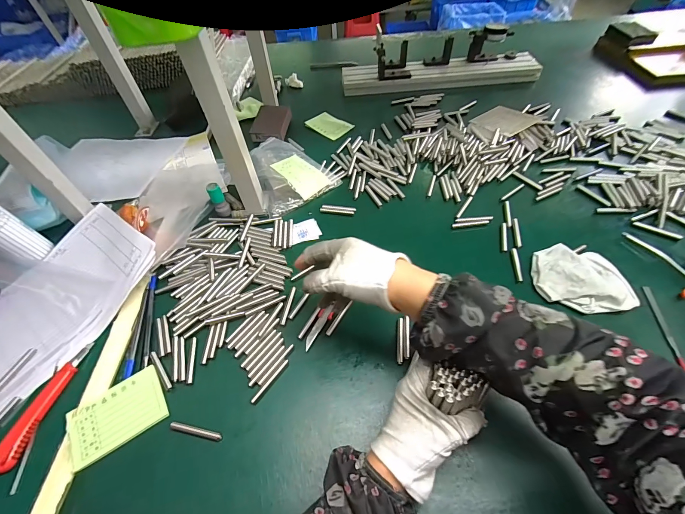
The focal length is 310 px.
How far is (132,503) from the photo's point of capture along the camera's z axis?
298 millimetres

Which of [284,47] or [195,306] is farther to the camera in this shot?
[284,47]

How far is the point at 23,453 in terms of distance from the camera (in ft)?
1.084

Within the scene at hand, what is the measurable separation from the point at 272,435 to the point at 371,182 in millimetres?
425

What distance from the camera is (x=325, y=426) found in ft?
1.088

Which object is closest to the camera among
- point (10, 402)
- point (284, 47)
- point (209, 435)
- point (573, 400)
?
point (573, 400)

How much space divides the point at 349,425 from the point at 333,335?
0.104m

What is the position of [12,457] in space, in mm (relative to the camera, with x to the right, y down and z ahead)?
(-347, 211, 324)

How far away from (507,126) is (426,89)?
0.230m

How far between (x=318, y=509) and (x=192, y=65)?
18.00 inches

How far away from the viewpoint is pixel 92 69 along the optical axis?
859 millimetres

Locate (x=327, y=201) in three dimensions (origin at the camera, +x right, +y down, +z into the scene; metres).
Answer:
(-0.027, -0.098, 0.548)

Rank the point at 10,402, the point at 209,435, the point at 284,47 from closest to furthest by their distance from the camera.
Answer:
the point at 209,435
the point at 10,402
the point at 284,47

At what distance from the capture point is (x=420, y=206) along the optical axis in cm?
53.1

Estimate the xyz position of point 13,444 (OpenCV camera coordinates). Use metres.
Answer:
(-0.354, 0.202, 0.331)

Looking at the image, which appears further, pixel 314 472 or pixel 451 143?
pixel 451 143

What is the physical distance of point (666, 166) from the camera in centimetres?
54.0

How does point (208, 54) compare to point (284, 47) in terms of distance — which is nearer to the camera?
point (208, 54)

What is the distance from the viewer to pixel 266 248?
0.484 meters

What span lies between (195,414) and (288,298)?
0.558ft

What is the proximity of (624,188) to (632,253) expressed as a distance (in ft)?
0.482

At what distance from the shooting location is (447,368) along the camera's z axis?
0.913 ft

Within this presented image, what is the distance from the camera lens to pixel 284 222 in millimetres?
516
